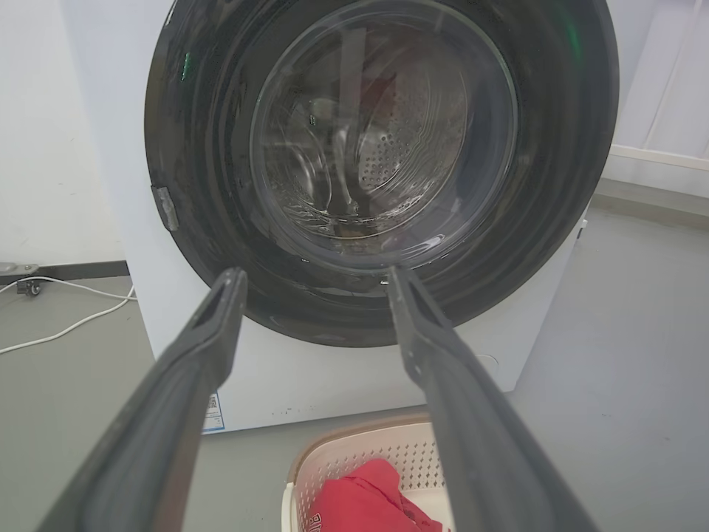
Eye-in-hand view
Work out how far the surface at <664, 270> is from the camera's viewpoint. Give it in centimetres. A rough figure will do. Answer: About 117 cm
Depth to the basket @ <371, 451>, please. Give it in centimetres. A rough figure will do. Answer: About 52 cm
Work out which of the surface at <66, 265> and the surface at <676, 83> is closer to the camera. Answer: The surface at <66, 265>
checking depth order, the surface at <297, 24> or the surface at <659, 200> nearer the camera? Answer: The surface at <297, 24>
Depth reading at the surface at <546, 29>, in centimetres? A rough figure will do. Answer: About 35 cm
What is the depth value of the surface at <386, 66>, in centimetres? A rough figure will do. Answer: About 40 cm
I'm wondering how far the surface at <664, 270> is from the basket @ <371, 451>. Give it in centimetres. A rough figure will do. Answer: About 117 cm
